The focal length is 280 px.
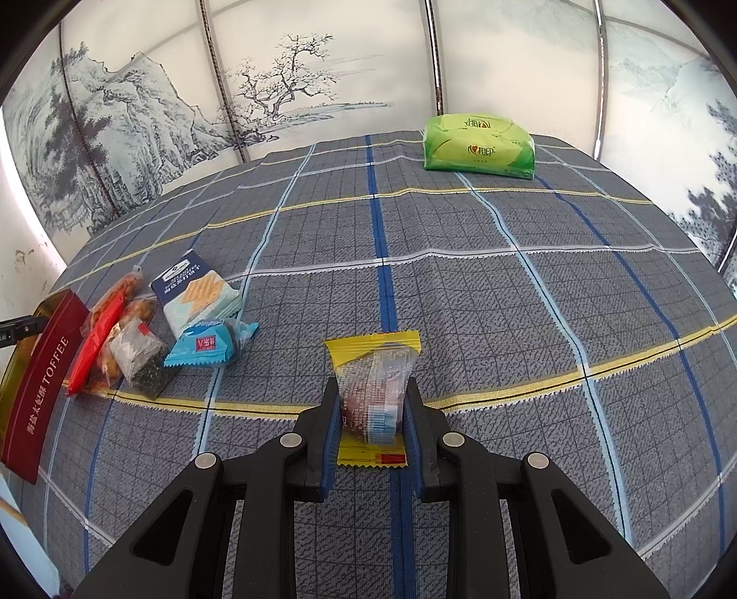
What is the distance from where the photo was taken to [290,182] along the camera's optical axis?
343 millimetres

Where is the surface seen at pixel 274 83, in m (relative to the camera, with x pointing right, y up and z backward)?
(-0.219, 0.526, -0.464)

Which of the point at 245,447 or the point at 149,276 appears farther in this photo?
the point at 149,276

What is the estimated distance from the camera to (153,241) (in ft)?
1.045

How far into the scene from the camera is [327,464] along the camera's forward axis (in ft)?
0.231

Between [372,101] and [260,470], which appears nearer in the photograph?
[260,470]

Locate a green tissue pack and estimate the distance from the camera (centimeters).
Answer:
[479, 147], 26.4 centimeters

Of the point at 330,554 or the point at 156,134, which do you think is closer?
the point at 330,554

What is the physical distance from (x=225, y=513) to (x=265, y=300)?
151mm

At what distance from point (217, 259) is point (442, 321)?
0.210 m

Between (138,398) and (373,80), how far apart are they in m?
0.682

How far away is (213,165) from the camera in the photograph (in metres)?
0.595

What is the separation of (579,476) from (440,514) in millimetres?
66

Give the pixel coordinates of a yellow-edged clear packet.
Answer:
(373, 396)

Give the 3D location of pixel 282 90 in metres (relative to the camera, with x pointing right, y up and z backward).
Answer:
(-0.202, 0.510, -0.481)

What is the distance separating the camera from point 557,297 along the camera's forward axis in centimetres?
15.5

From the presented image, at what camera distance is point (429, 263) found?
19.1 centimetres

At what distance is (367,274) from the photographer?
19.1cm

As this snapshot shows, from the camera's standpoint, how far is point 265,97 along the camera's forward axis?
0.489m
